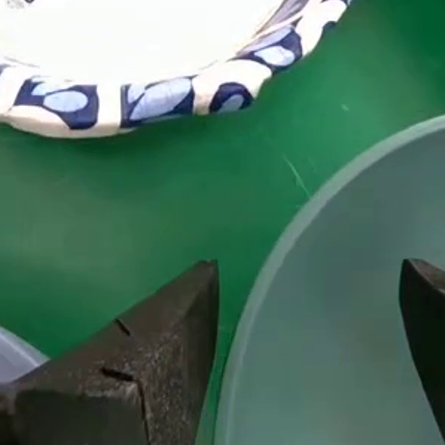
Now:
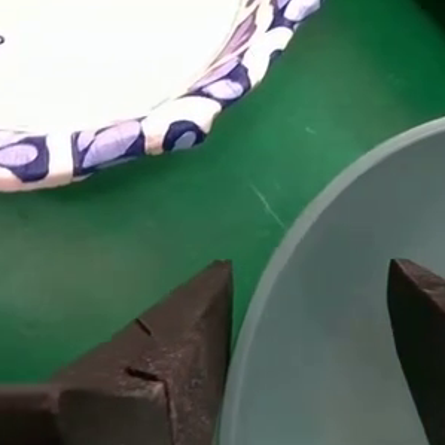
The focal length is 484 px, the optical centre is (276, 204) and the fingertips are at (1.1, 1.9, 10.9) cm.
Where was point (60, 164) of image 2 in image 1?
[108, 114]
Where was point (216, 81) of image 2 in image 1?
[268, 46]
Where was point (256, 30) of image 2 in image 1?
[310, 0]
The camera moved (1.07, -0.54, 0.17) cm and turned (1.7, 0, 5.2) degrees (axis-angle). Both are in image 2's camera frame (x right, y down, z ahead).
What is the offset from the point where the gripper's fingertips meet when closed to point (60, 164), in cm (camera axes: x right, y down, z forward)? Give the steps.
Match in image 1: (108, 114)
Lens distortion: small
Corrected for the turn = (108, 114) rotated by (-1.7, 0, -5.2) degrees = (102, 144)
Parallax in x = 102 - 60 = 42 px
Pixels from centre = 102 - 276 = -174 px
Depth = (focal length × move right - pixels from centre × move ahead) / parallax = (484 × 1.07 - (-174) × 0.17) / 42 = (517.88 - (-29.58)) / 42 = 547.46 / 42 = 13.0 cm
Right of the camera = (x - centre x) × depth / focal length = (60 - 276) × 13.0 / 484 = -5.8 cm
Down from the camera = (y - centre y) × depth / focal length = (164 - 204) × 13.0 / 484 = -1.1 cm
From the fingertips = (right, down, depth) - fingertips = (-5.8, -1.1, 13.0) - (1.1, 1.9, 10.9) = (-6.9, -3.0, 2.1) cm
Between the fingers? no
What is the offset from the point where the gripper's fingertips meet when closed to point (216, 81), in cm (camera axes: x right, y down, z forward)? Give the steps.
Match in image 1: (268, 46)
Lens distortion: small
Corrected for the turn = (268, 46) rotated by (-1.7, 0, -5.2) degrees = (255, 63)
Parallax in x = 255 - 216 = 39 px
Pixels from centre = 255 - 276 = -21 px
Depth = (focal length × move right - pixels from centre × move ahead) / parallax = (484 × 1.07 - (-21) × 0.17) / 39 = (517.88 - (-3.57)) / 39 = 521.45 / 39 = 13.4 cm
Right of the camera = (x - centre x) × depth / focal length = (216 - 276) × 13.4 / 484 = -1.7 cm
Down from the camera = (y - centre y) × depth / focal length = (81 - 204) × 13.4 / 484 = -3.4 cm
From the fingertips = (right, down, depth) - fingertips = (-1.7, -3.4, 13.4) - (1.1, 1.9, 10.9) = (-2.8, -5.3, 2.5) cm
Between the fingers? no
